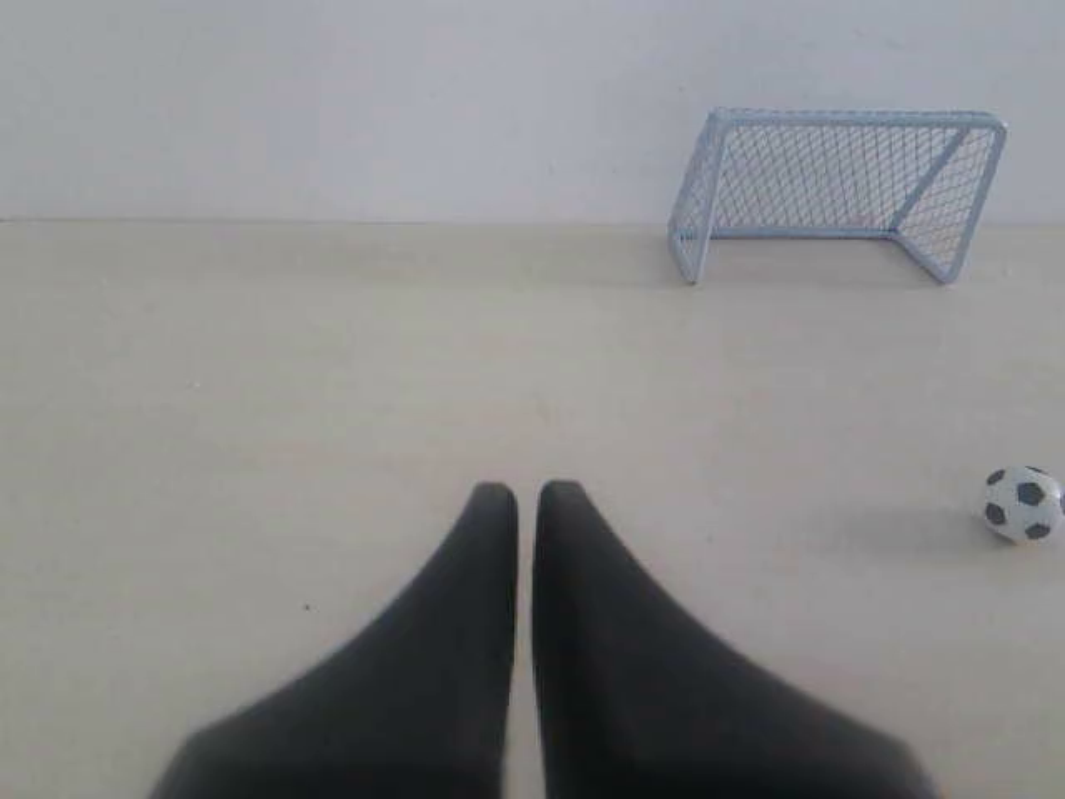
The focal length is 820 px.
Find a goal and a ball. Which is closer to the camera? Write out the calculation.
Goal: pixel (836, 190), depth ≈ 66.6 cm
Ball: pixel (1019, 505), depth ≈ 36.9 cm
Comparison: 36.9 < 66.6
Closer to the camera: ball
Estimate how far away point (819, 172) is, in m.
0.657
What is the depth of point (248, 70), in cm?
60.2
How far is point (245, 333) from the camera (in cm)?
51.8
